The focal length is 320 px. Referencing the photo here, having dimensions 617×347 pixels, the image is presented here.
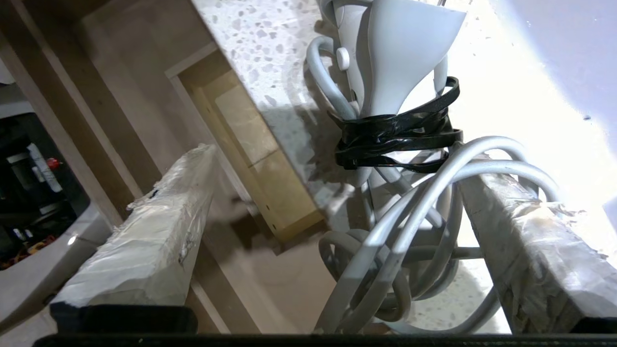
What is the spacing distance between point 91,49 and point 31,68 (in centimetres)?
14.7

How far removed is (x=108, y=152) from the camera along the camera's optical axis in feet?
2.077

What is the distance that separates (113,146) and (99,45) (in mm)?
232

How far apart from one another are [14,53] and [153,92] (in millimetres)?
224

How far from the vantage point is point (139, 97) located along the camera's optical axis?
2.272ft

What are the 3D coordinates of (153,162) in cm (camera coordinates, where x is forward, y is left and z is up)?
(70.5, 34.2, 2.5)

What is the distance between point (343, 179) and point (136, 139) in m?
0.664

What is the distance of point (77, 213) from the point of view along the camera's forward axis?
31.22 inches

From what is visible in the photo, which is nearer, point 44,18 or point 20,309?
point 44,18

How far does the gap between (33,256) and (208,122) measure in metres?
0.569

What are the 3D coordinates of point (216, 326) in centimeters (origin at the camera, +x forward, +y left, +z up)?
(64.6, 18.8, -31.2)

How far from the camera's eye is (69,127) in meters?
0.578

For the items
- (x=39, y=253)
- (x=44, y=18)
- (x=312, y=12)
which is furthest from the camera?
(x=39, y=253)

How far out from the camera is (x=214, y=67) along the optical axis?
0.651m

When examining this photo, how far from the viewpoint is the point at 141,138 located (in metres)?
0.700

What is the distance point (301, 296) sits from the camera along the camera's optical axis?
2.389 ft

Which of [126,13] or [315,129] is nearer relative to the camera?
[315,129]

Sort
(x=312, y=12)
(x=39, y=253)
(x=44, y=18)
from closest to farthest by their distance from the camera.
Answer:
1. (x=312, y=12)
2. (x=44, y=18)
3. (x=39, y=253)

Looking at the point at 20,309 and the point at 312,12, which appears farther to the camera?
the point at 20,309

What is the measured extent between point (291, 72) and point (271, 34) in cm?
2.2

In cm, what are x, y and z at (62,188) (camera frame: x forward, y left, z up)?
(79.6, 61.7, -3.8)

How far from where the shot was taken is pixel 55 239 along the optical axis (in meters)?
0.832

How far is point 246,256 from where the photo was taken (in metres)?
0.719
